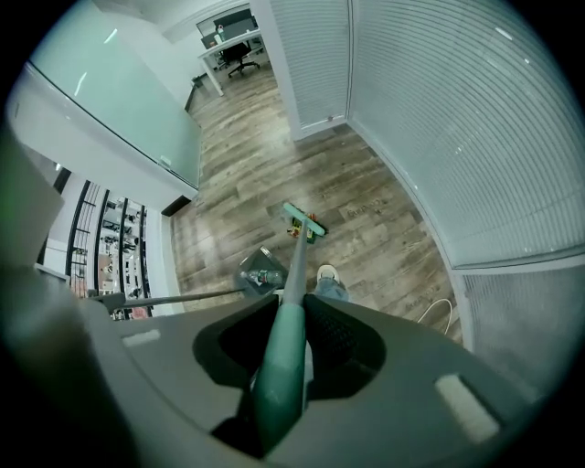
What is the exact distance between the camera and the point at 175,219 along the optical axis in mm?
981

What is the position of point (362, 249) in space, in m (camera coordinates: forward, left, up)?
(0.671, -0.359, -0.102)

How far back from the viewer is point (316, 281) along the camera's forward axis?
67.5cm

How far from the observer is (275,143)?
37.64 inches

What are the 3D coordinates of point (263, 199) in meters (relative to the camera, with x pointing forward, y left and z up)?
(0.848, 0.185, 0.192)

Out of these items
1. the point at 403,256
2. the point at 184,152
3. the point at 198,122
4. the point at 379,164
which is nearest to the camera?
the point at 403,256

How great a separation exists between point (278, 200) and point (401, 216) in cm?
73.1

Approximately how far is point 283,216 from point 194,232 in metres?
0.694

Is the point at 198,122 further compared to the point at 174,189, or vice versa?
the point at 198,122

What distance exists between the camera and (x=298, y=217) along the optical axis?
616 millimetres

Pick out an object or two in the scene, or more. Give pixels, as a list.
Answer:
- broom (298, 252)

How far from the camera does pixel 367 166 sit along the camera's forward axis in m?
0.775

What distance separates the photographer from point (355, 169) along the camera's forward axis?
0.785m

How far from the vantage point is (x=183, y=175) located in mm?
844

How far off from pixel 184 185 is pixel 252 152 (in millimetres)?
580

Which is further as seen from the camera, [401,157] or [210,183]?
[210,183]

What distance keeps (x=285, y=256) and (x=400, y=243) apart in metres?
0.633

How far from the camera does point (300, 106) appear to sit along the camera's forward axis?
0.697 m
